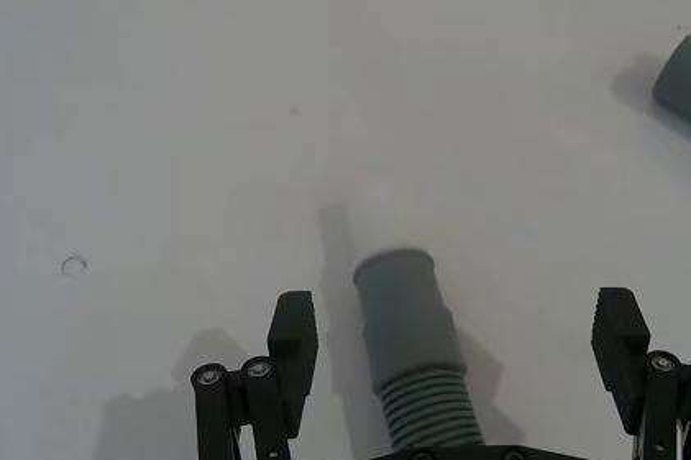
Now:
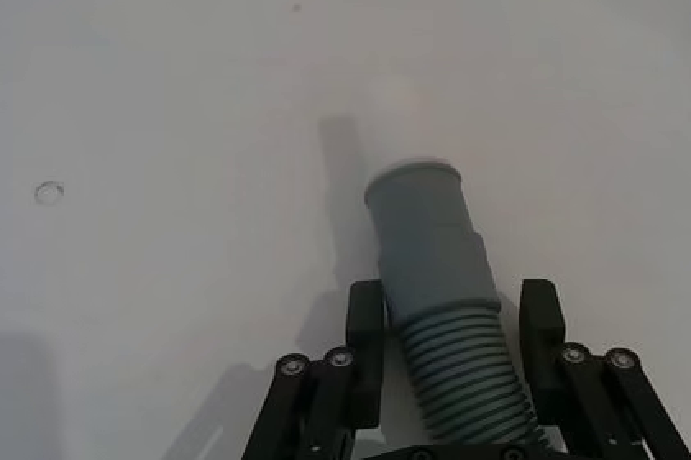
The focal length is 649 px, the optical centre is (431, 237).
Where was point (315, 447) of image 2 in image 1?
on the gripper
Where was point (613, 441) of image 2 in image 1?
on the gripper
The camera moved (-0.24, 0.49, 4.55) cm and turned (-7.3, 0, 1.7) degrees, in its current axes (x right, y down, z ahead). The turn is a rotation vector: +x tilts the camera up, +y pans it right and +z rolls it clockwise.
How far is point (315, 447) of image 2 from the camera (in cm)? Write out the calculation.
In image 1: it moves with the camera, so can't triangulate
Depth ≈ 13.2 cm
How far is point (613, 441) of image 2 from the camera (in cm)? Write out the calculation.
In image 1: it moves with the camera, so can't triangulate
Depth ≈ 13.3 cm
